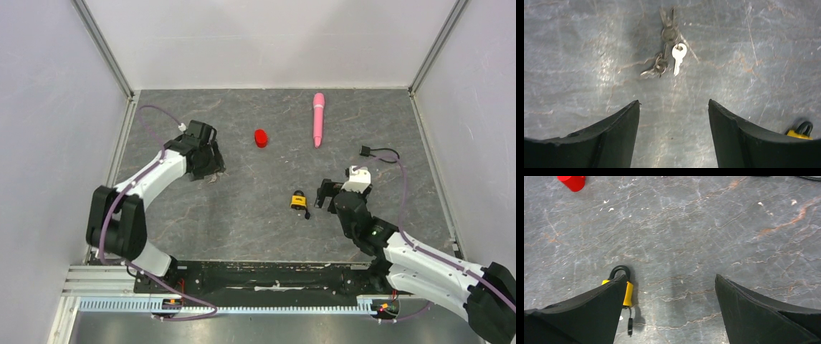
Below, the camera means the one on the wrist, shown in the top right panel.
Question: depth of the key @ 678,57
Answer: about 7.8 inches

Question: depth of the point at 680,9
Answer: about 7.1 inches

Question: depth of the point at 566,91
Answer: about 7.7 inches

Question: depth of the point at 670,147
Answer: about 10.3 inches

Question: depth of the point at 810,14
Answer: about 8.2 inches

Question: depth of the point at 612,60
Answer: about 7.5 inches

